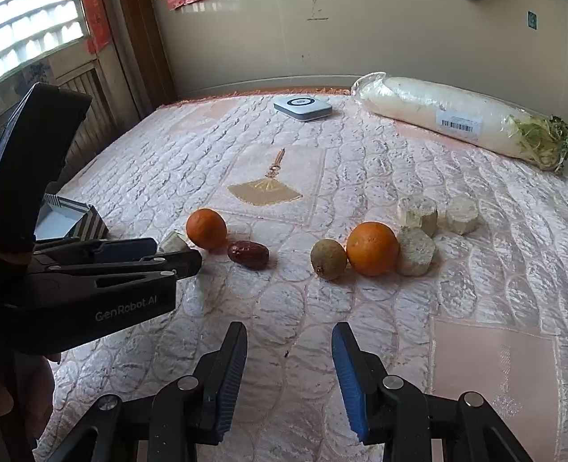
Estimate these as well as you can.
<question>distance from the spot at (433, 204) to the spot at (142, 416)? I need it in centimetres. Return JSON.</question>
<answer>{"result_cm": 21.6}</answer>
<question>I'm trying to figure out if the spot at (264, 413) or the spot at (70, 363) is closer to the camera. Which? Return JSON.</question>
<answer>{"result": "spot at (264, 413)"}</answer>
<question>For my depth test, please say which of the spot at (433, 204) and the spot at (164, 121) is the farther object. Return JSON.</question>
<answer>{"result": "spot at (164, 121)"}</answer>
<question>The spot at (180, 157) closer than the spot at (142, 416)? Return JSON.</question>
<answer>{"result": false}</answer>
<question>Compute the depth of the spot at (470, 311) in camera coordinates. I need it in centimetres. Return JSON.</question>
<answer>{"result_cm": 14.1}</answer>
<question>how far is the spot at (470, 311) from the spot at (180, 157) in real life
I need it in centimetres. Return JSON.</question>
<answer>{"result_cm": 36.7}</answer>
